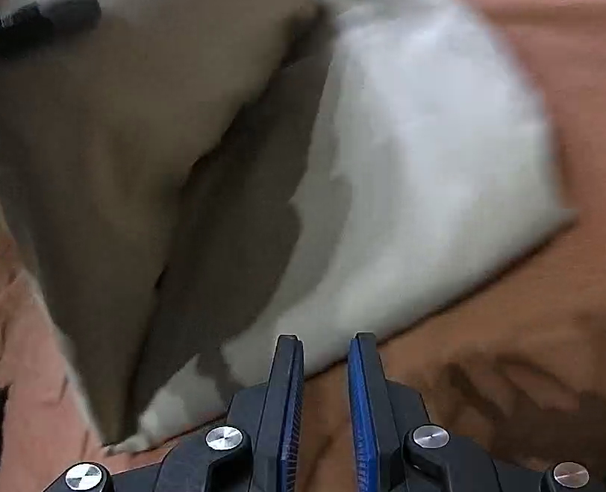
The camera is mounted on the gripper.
Q1. Can you tell me which is farther away, point <14, 302> or point <385, 291>? Format: JSON
A1. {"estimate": "point <14, 302>"}

Q2. What is the depth value of point <261, 317>, in cm? Format: JSON
A2. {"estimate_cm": 22.1}

Q3. From the camera, how far is point <533, 227>, in cm? Format: JSON
A3. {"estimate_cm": 15.7}

Q4. Tell me which of point <440, 195> and point <247, 488> sits nearer to the lens. Format: JSON
A4. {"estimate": "point <247, 488>"}

Q5. Need depth of point <171, 430> from the camera. I need it in cm. Format: JSON
A5. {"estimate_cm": 23.1}

Q6. What's the straight distance from point <14, 302> over to point <247, 488>, in cm? Format: JSON
A6. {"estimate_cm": 107.8}

